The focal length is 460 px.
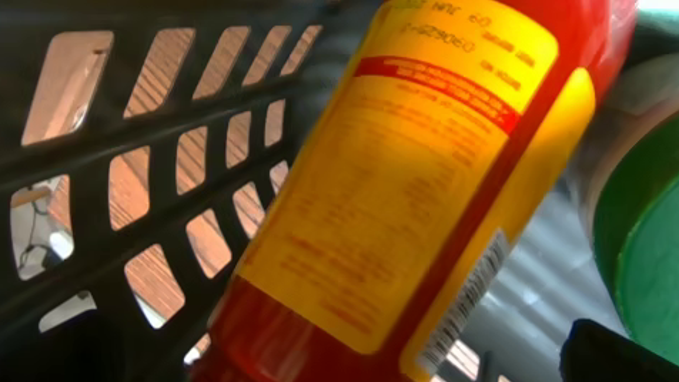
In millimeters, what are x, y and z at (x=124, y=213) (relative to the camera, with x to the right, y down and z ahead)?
(-54, 6, 116)

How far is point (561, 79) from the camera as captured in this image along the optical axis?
3.37 inches

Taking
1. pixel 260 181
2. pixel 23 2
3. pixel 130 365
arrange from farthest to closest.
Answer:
pixel 260 181, pixel 130 365, pixel 23 2

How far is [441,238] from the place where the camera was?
0.264 ft

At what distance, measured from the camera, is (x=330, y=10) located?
6.05 inches

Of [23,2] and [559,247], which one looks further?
[559,247]

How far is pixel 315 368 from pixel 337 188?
3.0cm

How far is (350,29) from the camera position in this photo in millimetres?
169

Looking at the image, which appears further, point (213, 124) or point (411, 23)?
point (213, 124)

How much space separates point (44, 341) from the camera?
7.7cm

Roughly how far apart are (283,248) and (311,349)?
0.057ft

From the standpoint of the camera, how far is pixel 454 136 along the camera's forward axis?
80 mm

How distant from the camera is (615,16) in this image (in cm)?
9.2

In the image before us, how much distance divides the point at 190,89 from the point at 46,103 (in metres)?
0.040

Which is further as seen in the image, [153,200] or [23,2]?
[153,200]

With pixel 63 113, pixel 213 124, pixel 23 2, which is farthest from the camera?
pixel 213 124

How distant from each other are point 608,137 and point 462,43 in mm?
55

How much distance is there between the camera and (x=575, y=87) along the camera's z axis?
0.289ft

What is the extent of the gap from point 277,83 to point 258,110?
0.47 inches

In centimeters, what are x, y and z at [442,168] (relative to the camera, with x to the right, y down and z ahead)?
(1.8, -0.4, 8.0)

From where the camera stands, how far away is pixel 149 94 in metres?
0.103

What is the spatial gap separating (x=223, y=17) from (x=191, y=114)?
3.0cm

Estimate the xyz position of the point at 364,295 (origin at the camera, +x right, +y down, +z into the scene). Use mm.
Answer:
(4, 17, 78)
